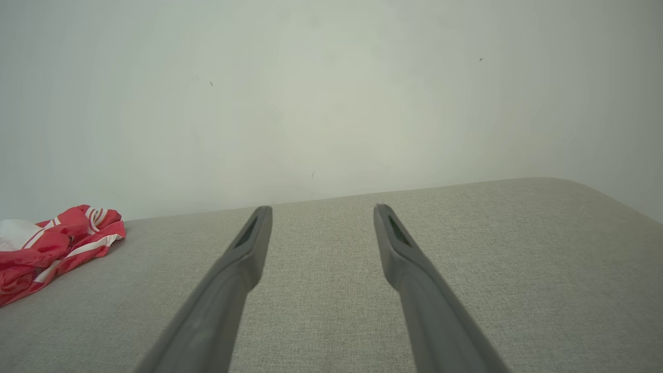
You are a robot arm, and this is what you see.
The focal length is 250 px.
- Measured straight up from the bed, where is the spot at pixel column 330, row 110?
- 0.121 meters
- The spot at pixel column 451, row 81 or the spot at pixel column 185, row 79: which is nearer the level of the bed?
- the spot at pixel column 451, row 81
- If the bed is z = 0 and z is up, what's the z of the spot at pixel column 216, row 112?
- 0.151 meters
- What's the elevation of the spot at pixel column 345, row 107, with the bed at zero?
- 0.122 meters
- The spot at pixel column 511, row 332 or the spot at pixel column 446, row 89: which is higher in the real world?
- the spot at pixel column 446, row 89
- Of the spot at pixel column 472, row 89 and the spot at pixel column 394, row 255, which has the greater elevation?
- the spot at pixel column 394, row 255
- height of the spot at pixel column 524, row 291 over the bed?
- 0.000 meters
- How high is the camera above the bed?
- 0.208 meters
